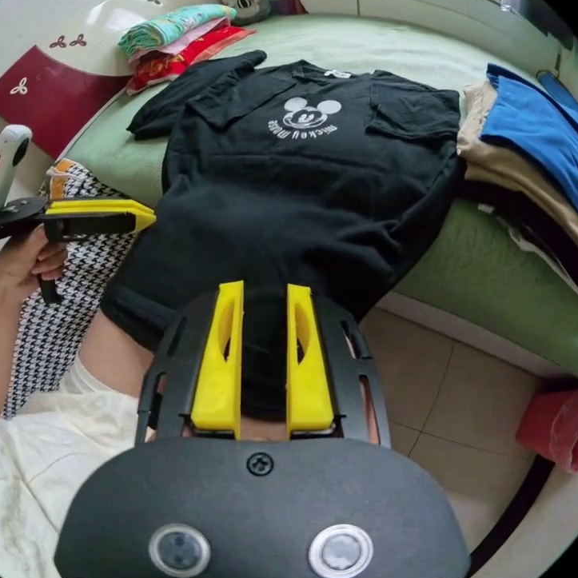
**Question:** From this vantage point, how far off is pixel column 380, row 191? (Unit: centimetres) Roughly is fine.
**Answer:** 25

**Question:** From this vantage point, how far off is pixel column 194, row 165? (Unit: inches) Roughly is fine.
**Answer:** 14

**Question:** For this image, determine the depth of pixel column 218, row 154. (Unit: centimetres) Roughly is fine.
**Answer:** 34

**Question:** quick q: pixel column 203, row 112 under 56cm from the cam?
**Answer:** yes

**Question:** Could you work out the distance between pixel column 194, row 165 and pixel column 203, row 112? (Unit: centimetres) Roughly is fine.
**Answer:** 15

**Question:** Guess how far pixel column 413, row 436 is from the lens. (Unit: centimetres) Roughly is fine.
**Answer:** 53

